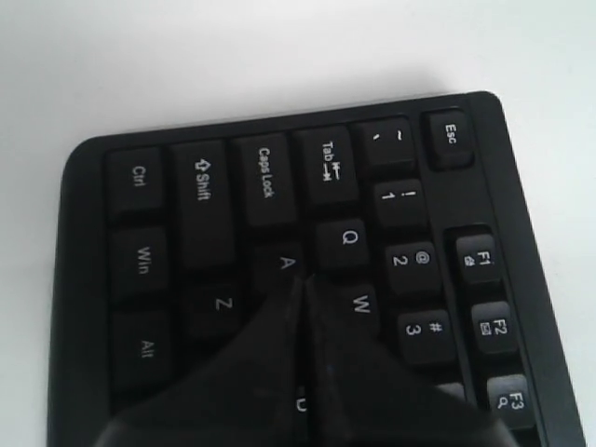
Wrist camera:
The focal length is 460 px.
How far away from the viewer does the key at (286,264) sit?
Options: 79 mm | 130 mm
130 mm

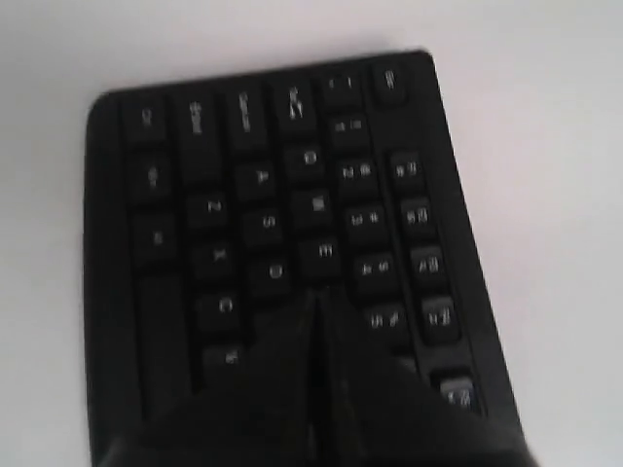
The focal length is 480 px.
How far away from the viewer does point (459,65) sit?
Options: 210 mm | 379 mm
210 mm

